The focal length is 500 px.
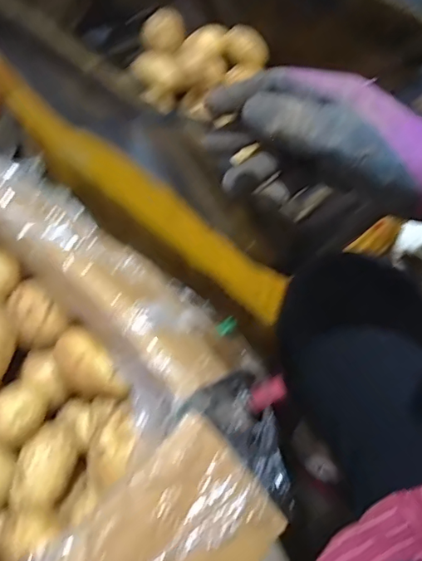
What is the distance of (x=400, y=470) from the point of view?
418mm

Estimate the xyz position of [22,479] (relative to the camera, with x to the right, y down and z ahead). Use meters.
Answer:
(-0.201, 0.213, 0.550)

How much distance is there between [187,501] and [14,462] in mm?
267

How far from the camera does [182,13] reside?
41.24 inches

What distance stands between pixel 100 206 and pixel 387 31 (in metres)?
0.530

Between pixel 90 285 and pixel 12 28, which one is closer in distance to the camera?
pixel 90 285

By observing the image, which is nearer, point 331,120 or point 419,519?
point 331,120

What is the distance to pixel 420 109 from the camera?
1.855 ft

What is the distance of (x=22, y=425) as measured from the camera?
55.6 centimetres

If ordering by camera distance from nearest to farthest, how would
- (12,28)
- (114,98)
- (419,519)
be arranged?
(419,519), (114,98), (12,28)

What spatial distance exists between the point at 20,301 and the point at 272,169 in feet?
1.234

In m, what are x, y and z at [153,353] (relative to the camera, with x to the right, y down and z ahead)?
(-0.053, 0.068, 0.473)

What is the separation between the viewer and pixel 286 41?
85.3 centimetres

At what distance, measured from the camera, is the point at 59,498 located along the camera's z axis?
22.10 inches

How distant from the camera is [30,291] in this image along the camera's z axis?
0.601m

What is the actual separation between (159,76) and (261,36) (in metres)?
0.208

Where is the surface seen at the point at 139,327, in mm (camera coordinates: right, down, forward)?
(-67, 44, 482)

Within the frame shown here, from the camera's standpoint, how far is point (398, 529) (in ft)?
1.148

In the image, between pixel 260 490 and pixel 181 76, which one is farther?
pixel 181 76

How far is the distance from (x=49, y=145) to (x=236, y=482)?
655 mm

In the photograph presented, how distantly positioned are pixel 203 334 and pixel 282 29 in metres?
0.567

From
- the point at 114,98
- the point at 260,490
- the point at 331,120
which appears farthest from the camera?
the point at 114,98

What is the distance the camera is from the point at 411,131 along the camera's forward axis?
278 mm
